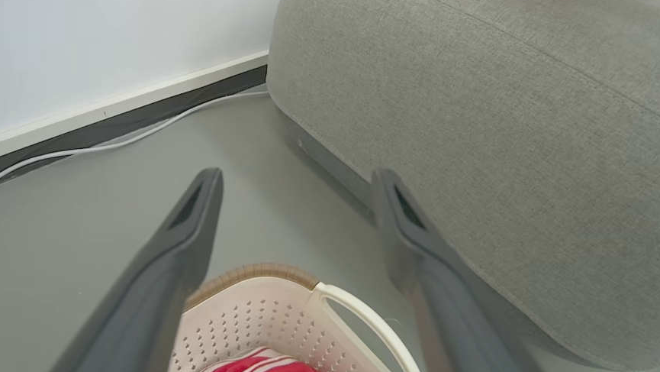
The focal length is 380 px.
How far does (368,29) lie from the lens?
350 mm

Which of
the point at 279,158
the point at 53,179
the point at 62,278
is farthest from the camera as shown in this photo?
the point at 279,158

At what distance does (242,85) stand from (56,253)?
0.377 meters

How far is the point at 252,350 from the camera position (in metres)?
0.346

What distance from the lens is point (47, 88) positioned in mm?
396

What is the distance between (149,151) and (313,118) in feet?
0.789

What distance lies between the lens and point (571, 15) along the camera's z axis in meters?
0.300

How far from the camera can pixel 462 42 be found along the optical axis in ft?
1.014

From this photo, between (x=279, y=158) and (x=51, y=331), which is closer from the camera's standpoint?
(x=51, y=331)

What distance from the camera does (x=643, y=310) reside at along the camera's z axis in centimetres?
29.0

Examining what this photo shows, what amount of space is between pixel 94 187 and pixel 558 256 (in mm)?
491

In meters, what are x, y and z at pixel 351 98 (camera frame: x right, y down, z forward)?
(0.022, -0.092, 0.391)

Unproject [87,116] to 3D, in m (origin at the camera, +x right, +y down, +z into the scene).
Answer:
(-0.317, -0.090, 0.446)

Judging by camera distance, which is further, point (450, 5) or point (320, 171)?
point (320, 171)

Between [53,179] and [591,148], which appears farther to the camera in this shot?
[53,179]

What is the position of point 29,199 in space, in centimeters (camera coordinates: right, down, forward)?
(-35.8, 1.8, 40.2)

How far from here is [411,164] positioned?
14.73 inches

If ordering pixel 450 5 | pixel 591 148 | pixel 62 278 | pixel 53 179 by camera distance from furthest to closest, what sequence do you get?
pixel 53 179, pixel 62 278, pixel 450 5, pixel 591 148

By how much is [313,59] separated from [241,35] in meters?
0.223

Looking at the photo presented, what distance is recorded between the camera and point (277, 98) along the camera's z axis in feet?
1.571

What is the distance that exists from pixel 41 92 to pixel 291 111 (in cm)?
30.2

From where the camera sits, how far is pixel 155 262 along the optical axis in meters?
0.076

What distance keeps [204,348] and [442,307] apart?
0.290 meters
